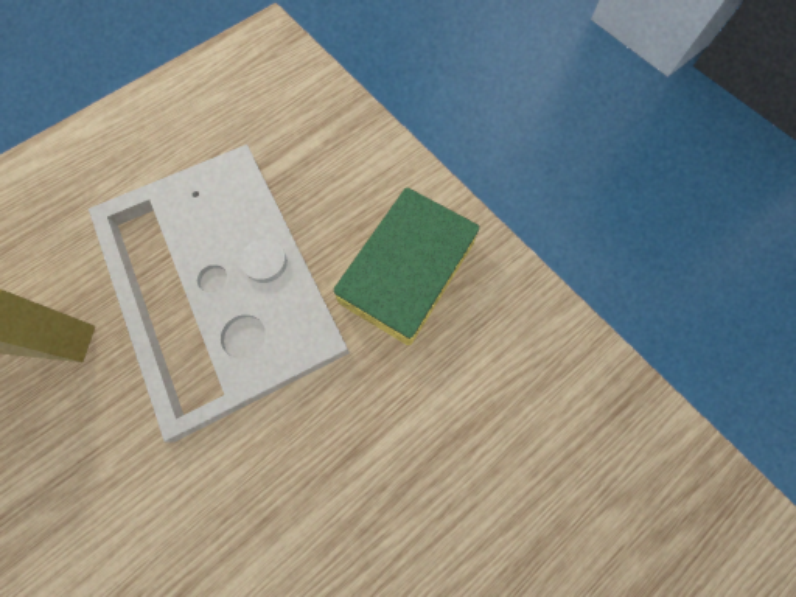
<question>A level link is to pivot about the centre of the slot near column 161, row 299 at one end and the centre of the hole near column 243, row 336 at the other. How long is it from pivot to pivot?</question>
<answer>0.065 meters.</answer>
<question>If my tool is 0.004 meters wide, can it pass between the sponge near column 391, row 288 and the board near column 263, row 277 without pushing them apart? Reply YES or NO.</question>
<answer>YES.</answer>
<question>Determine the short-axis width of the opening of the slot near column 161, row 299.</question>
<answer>0.033 meters.</answer>
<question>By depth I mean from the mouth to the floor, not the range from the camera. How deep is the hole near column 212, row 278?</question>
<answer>0.006 meters.</answer>
